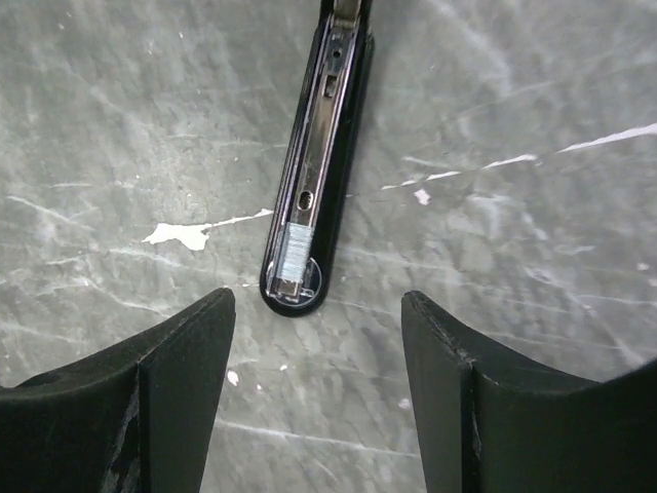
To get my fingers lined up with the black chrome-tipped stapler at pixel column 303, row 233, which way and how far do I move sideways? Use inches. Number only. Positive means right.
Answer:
-0.4
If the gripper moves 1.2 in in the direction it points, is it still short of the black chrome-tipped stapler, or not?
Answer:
Yes.
